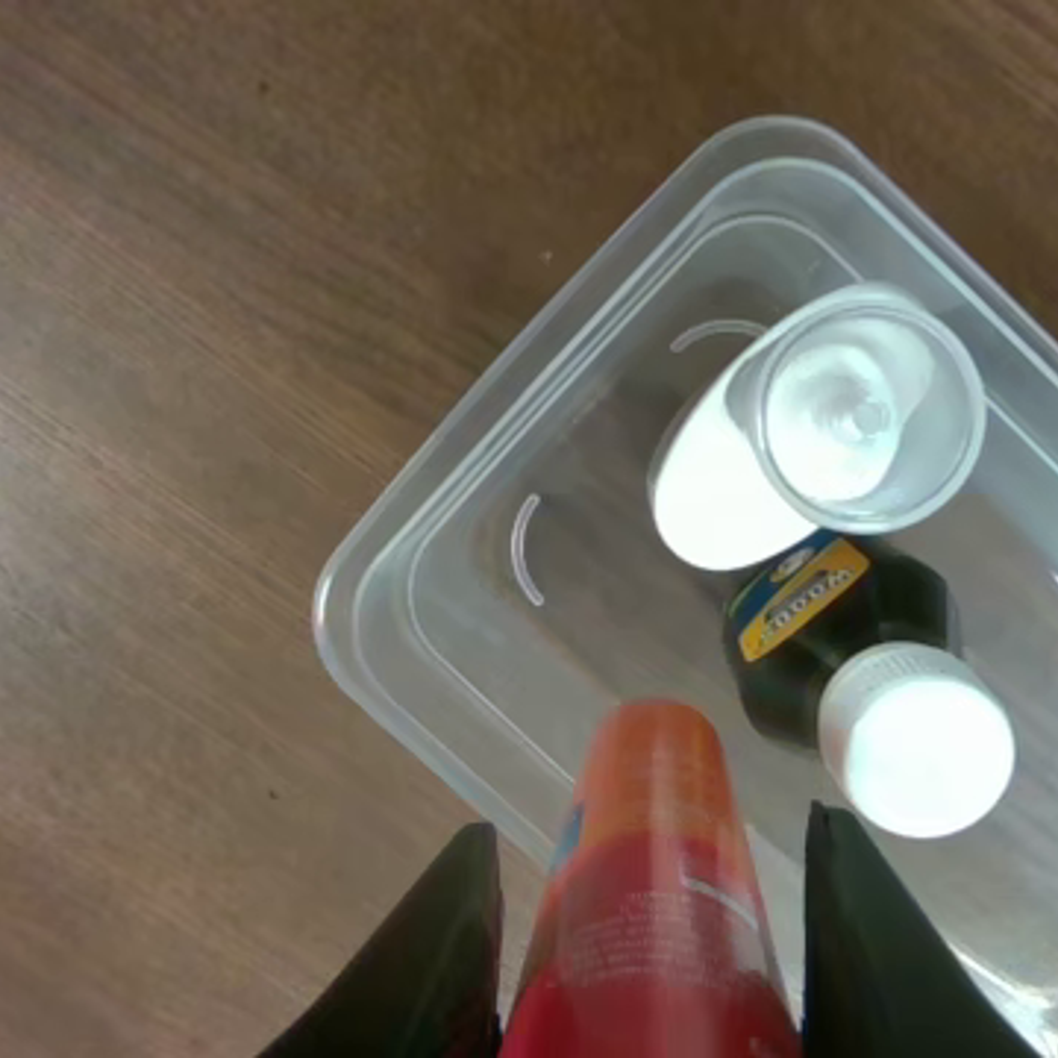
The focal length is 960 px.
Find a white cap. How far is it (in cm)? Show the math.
Position in the image: (909, 721)
Endpoints: (856, 659), (972, 821)
Apparent size = √((972 − 856)² + (821 − 659)²) = 199 px
True size ≈ 3.3 cm
Depth = focal length × true size ÷ apparent size = 960 × 3.3 ÷ 199 = 15.9 cm
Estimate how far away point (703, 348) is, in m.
0.266
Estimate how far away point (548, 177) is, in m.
0.261
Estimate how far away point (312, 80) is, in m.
0.258
